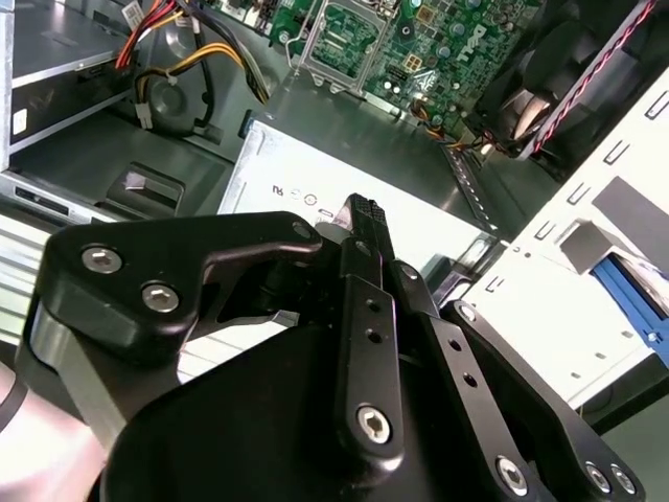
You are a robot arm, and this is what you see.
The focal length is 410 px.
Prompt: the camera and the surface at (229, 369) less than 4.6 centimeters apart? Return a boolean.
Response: False

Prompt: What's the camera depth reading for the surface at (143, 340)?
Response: Approx. 6.6 centimeters

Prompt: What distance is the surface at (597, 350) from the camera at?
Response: Approx. 47.9 centimeters

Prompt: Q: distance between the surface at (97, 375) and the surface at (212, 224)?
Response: Approx. 4.3 centimeters

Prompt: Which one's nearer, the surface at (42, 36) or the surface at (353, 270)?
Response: The surface at (353, 270)

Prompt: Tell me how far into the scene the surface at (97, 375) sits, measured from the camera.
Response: Approx. 6.5 centimeters

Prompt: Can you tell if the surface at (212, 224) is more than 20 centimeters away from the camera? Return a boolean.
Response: False

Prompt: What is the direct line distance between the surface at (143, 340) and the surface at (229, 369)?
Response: Approx. 1.5 centimeters

